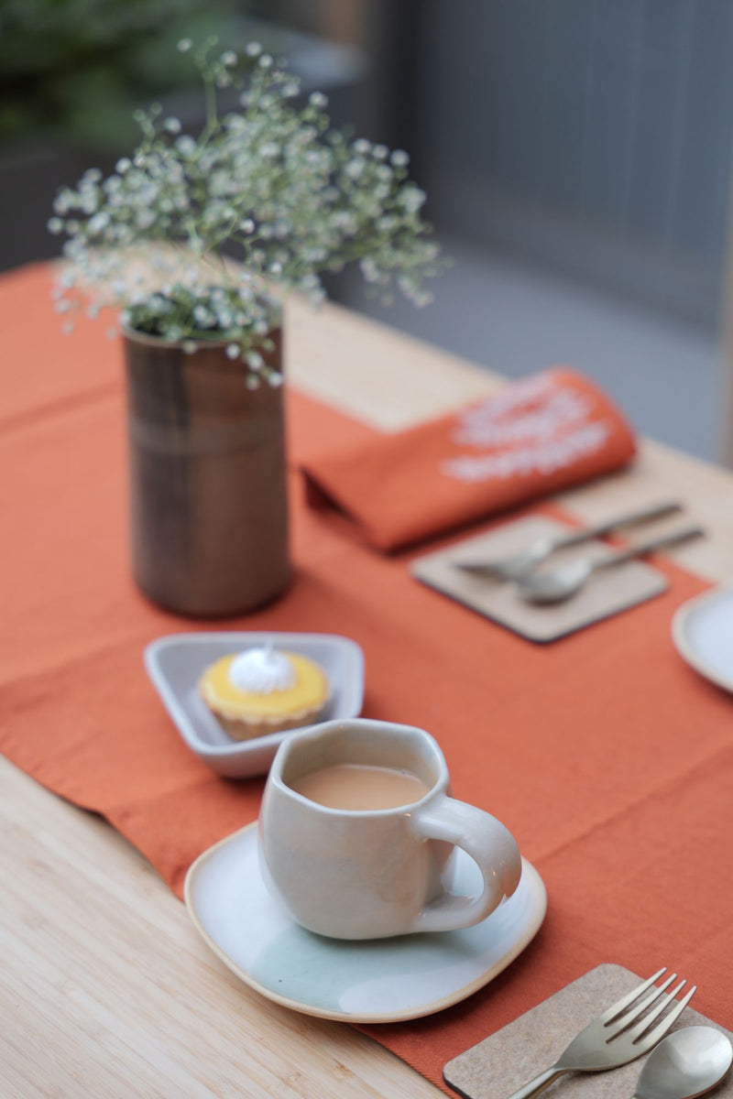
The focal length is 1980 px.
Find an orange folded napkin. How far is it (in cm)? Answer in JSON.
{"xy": [475, 460], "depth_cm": 122.9}
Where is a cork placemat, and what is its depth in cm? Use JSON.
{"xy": [530, 614], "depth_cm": 110.3}
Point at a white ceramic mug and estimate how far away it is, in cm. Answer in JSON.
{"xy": [377, 842], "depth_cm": 84.1}
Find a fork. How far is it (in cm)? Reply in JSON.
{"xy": [561, 542], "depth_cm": 116.0}
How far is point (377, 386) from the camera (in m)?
1.372
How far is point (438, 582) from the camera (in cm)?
113.1
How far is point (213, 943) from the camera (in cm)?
87.3
